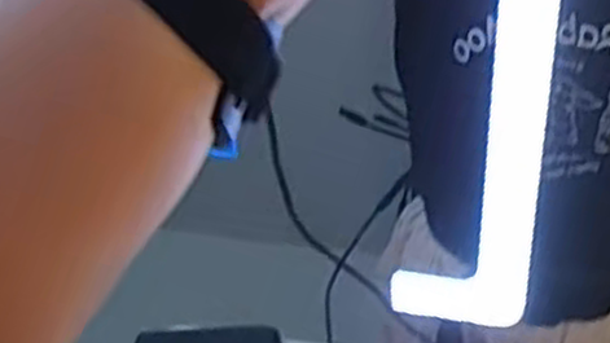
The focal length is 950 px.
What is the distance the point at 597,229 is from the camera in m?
0.86

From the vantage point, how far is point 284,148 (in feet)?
3.41

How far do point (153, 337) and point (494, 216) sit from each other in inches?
25.79

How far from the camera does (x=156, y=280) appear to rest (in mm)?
1090

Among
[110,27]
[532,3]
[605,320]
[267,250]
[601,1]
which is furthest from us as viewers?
[267,250]

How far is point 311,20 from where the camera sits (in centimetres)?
99.0

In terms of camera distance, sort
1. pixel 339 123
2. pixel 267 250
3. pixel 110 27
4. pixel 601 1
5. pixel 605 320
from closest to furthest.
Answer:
pixel 110 27, pixel 601 1, pixel 605 320, pixel 339 123, pixel 267 250

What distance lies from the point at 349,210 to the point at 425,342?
17.4 cm

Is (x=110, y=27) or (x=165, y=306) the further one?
(x=165, y=306)

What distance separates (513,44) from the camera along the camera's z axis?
368 mm

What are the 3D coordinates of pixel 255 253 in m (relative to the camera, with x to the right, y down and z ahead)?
(-0.059, 0.099, 1.148)

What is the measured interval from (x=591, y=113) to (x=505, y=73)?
450 millimetres

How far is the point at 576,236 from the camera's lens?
0.87 m

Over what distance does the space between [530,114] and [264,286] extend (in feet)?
2.65

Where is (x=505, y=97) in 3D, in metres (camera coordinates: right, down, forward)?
(0.082, -0.030, 0.384)

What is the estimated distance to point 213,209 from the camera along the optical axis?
3.608 feet

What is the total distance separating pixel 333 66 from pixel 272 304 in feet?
1.06

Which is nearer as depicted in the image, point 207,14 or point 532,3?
point 207,14

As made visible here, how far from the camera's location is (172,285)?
110.9cm

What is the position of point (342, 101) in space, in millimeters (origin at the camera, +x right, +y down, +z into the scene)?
(42, -76, 1043)

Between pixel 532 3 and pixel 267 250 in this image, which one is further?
pixel 267 250

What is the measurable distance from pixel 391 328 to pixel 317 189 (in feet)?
0.59

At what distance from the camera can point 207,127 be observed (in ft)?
0.85
